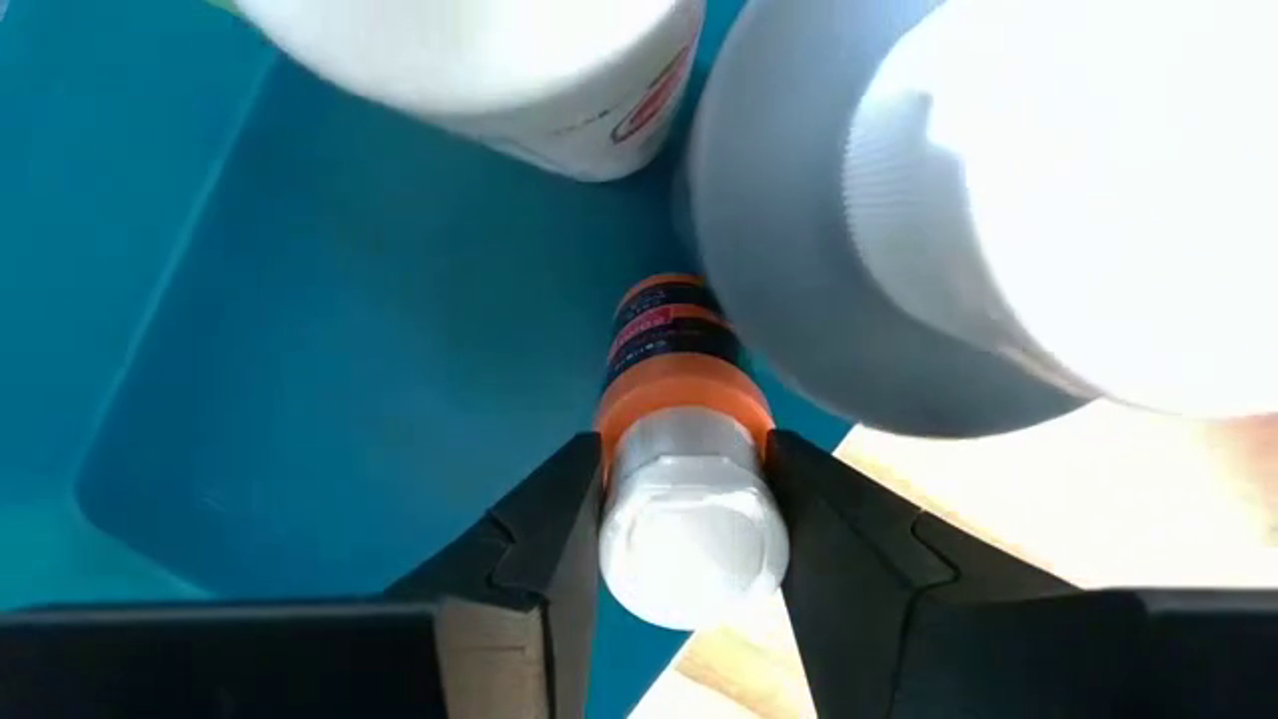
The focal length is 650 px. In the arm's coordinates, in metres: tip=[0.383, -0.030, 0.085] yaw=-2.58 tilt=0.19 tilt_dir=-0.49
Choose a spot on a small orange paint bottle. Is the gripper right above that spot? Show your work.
Small orange paint bottle: at (679, 432)
Where the gripper would land: (699, 464)
Error right in the picture ≈ -0.004 m
Error up in the picture ≈ 0.009 m
Picture right, in the arm's axes = (cos(yaw), sin(yaw)) = (cos(-2.58), sin(-2.58)) = (-0.846, -0.533)
Picture up, in the arm's axes = (-sin(yaw), cos(yaw)) = (0.533, -0.846)
Move = error right * picture right + error up * picture up = -0.004 * (-0.846, -0.533) + 0.009 * (0.533, -0.846) = (0.008, -0.005) m
Target = tip + move = (0.383, -0.030) + (0.008, -0.005) = (0.391, -0.035) m
Length of the move = sqrt(0.008^2 + (-0.005)^2) = 0.009 m
Lined up (within 0.02 m)? 0.009 < 0.02, so yes
